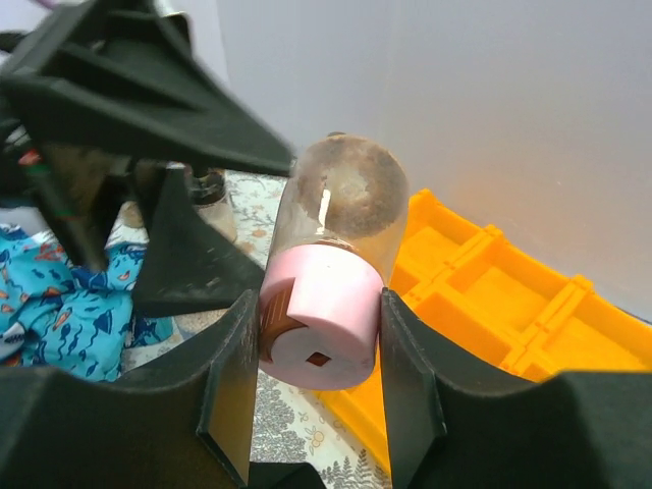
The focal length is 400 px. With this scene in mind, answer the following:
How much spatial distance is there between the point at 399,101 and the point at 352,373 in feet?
1.838

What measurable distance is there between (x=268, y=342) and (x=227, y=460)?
4.8cm

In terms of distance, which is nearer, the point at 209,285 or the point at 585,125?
the point at 209,285

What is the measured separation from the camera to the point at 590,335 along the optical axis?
0.505 metres

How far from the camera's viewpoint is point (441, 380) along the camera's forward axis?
0.221 ft

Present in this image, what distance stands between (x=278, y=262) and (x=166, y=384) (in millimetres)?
81

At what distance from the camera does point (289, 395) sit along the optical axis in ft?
1.476

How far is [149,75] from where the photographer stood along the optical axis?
0.473 ft

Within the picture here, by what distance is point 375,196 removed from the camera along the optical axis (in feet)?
0.545

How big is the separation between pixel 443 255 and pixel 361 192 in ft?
1.538

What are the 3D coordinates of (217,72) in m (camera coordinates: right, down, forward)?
(-0.222, -0.360, 0.812)

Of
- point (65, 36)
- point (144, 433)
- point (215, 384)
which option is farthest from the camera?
point (65, 36)

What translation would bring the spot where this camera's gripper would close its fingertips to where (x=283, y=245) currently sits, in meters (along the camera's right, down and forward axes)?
(-0.015, -0.021, 0.002)

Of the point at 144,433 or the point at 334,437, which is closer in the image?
the point at 144,433

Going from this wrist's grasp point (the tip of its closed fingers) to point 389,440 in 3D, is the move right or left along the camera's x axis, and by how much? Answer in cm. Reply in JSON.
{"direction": "right", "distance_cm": 2.0}

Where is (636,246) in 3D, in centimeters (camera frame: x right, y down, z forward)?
(40.0, -0.4, 51.1)

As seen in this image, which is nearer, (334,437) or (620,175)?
(334,437)

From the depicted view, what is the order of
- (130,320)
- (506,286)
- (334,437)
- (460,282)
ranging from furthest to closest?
(506,286)
(460,282)
(130,320)
(334,437)

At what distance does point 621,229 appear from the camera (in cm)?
51.3

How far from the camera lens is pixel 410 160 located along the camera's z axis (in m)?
0.661

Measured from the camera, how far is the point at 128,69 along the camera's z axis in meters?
0.144

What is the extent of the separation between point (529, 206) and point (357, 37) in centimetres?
35.9

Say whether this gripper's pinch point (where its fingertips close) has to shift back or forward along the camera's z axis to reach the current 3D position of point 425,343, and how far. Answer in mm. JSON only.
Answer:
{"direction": "back", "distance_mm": 56}

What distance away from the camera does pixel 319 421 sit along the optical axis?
0.429 meters

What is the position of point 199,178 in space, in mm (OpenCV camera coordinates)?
(-175, -97, 550)

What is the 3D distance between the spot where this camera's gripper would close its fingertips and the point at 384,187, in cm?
5.7

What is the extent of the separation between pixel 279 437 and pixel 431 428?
0.391 meters
